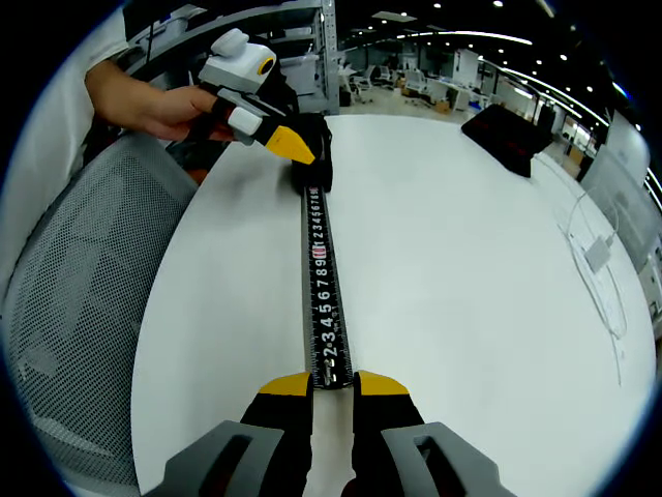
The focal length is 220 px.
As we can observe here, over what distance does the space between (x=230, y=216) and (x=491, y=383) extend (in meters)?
0.30

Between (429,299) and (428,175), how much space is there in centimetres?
18.8

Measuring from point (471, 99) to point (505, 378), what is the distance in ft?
16.15

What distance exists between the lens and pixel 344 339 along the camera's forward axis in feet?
0.43

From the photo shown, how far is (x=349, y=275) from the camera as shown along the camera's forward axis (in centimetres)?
17.2

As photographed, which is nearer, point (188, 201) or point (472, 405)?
point (472, 405)

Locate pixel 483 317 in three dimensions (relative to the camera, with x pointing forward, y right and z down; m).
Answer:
(0.143, 0.120, 0.044)

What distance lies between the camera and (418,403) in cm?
11.2

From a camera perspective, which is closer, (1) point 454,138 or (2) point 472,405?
(2) point 472,405

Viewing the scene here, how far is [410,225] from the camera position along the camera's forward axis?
20.4 cm

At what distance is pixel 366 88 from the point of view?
3823mm

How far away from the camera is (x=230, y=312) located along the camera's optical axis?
0.508 ft

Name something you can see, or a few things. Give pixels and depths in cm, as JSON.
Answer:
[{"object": "tape measure", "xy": [318, 165], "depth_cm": 22.5}]

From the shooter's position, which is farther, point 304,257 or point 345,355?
point 304,257

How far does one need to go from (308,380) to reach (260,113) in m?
0.23

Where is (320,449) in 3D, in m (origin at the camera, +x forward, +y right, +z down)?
(0.097, -0.009, 0.114)

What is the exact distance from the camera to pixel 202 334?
0.14m

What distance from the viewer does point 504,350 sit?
12.4cm
